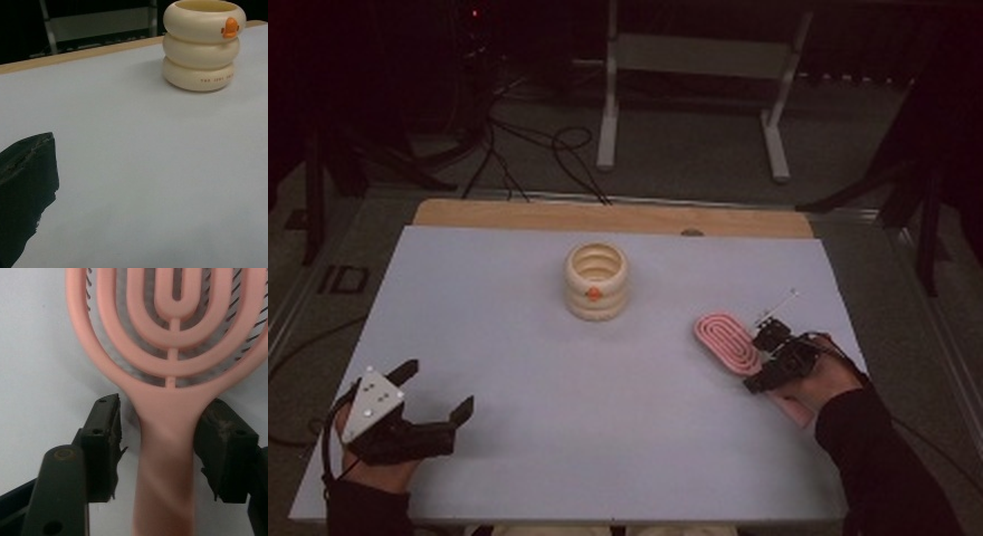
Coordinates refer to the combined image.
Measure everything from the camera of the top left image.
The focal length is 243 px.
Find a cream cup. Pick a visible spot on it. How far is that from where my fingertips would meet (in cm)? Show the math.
Where the fingertips would meet: pixel (175, 148), depth ≈ 11.2 cm
Cream cup: pixel (201, 45), depth ≈ 28.7 cm
Ahead = object depth - fingertip depth = 28.7 - 11.2 = 17.5 cm
Right of the fingertips ≈ 4.8 cm
Down from the fingertips ≈ -11.2 cm
Straight-line distance = sqrt(ahead^2 + right^2 + down^2) = sqrt(17.5^2 + 4.8^2 + (-11.2)^2) = 21.3 cm
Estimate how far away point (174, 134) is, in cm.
25.7
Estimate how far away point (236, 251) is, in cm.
16.1
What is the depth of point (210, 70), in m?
0.306
